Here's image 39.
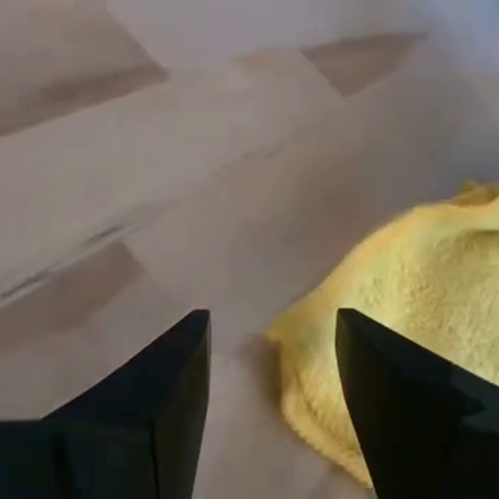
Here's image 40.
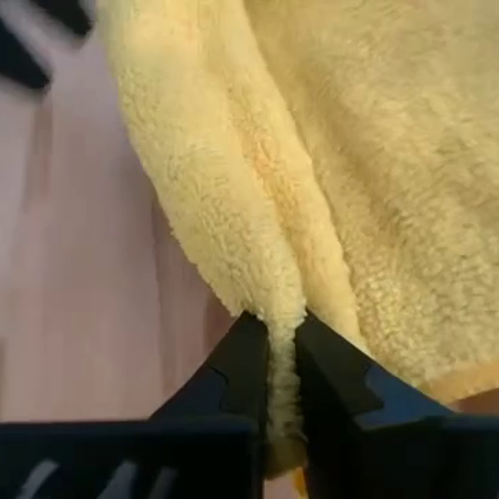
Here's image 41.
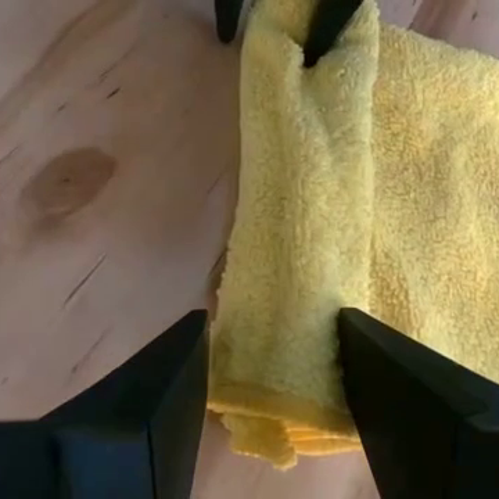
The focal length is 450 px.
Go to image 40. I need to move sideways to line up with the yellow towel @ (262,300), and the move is 0.4 cm left.
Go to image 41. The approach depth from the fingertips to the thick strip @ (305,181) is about 2.4 cm.
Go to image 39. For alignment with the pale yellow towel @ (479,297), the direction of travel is right.
